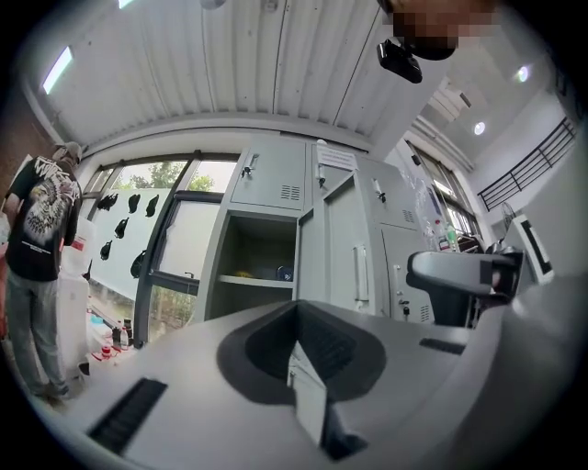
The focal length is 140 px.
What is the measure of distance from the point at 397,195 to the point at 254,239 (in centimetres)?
77.3

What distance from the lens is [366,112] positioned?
117.5 centimetres

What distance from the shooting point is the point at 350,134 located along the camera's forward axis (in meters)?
1.40

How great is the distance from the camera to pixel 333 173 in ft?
1.90

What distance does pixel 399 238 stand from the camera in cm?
49.9

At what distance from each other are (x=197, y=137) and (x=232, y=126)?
44.6cm

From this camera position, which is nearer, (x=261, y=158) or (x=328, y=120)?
(x=261, y=158)

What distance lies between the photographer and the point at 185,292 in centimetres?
85.9

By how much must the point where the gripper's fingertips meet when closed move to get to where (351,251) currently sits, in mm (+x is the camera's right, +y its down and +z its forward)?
(94, -20, 126)

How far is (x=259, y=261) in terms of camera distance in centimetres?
67.6

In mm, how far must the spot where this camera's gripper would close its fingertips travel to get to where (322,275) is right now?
186

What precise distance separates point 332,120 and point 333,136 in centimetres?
22.1

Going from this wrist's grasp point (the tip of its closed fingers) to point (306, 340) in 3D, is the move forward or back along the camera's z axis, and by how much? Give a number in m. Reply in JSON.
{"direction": "back", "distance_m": 0.023}

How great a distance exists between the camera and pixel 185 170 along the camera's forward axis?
125.4cm

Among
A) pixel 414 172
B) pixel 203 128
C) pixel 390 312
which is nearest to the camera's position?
pixel 390 312

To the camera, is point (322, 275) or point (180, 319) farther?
point (180, 319)

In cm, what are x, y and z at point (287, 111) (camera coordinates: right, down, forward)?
(-8.7, -139.9, 128.9)

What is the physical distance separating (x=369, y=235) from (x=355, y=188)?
0.379ft

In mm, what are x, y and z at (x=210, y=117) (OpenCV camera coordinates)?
(-964, -1334, 1163)

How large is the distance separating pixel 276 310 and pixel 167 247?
1.46 meters

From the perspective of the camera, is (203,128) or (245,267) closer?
(245,267)

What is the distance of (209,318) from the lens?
1.041ft

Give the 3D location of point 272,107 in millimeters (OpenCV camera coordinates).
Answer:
(-253, -1425, 1245)

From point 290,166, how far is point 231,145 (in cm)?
135.3

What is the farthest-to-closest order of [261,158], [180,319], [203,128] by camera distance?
[203,128] > [180,319] > [261,158]

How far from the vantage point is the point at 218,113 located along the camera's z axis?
1.20 metres

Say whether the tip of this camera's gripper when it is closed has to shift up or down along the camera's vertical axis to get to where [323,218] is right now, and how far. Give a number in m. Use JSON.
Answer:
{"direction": "up", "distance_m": 0.086}
